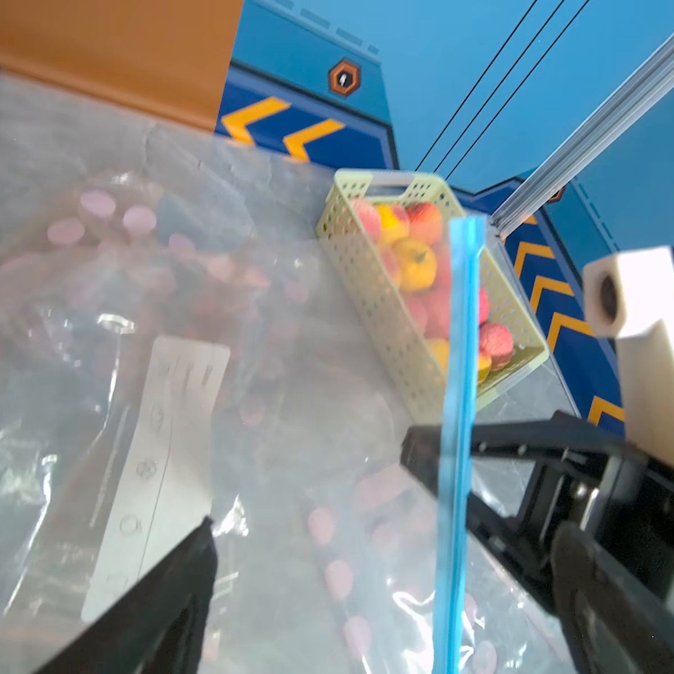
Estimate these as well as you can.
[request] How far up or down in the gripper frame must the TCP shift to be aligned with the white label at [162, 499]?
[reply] Down: 14.4 centimeters
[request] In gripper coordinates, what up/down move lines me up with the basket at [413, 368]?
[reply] Down: 13.6 centimeters
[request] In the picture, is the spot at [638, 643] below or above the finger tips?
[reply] Below
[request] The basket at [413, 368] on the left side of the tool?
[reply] Nope
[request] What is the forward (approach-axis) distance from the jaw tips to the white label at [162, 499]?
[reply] Around 13.5 centimeters
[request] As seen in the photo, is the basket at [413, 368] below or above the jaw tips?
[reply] Above
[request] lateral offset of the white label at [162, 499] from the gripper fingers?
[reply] Left: 16.8 centimeters
